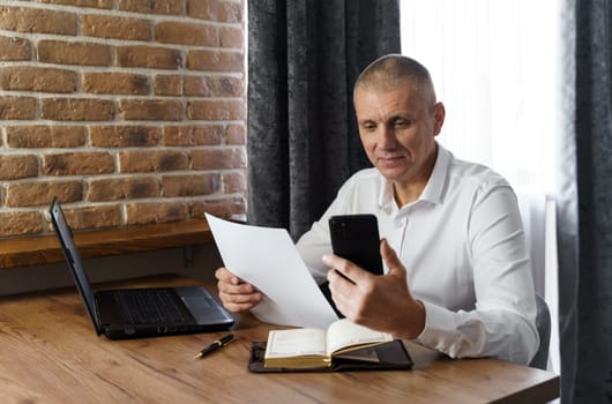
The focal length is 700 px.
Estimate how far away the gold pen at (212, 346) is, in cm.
135.4
